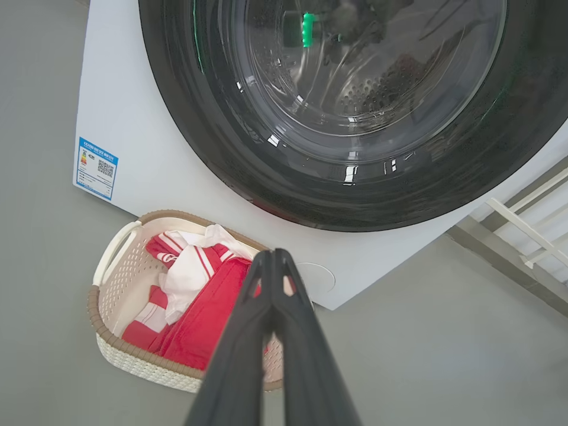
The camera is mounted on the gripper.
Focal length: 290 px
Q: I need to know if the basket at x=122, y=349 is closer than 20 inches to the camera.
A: yes
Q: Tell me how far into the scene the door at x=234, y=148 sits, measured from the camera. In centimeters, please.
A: approx. 37.4 centimeters
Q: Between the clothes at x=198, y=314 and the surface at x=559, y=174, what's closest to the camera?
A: the clothes at x=198, y=314
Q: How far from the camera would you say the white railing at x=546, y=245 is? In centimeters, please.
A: approx. 122.0 centimeters
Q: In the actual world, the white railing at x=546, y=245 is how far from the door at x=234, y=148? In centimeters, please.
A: approx. 149.2 centimeters
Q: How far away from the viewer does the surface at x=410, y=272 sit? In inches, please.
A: approx. 36.9 inches
